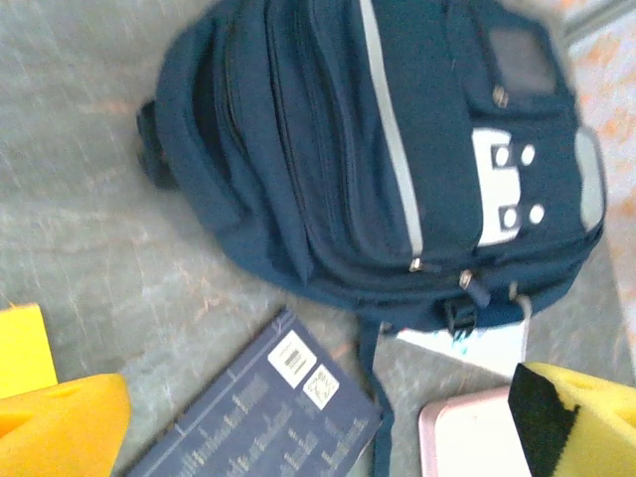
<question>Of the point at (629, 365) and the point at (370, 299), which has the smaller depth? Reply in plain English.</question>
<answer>Measured from the camera, the closer of the point at (629, 365) and the point at (370, 299) is the point at (370, 299).</answer>
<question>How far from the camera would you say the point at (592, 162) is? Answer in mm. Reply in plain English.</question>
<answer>The point at (592, 162) sits 418 millimeters from the camera.</answer>
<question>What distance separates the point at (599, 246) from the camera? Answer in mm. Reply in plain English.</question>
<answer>The scene depth at the point at (599, 246) is 616 millimeters.</answer>
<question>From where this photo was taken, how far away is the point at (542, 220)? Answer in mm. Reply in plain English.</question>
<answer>In this image, the depth of the point at (542, 220) is roughly 389 millimeters.</answer>
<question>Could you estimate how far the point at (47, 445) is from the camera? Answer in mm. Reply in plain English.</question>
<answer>As far as I can tell, the point at (47, 445) is 68 millimeters from the camera.</answer>
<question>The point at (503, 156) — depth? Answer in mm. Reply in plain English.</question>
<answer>The distance from the camera to the point at (503, 156) comes out to 375 millimeters.</answer>
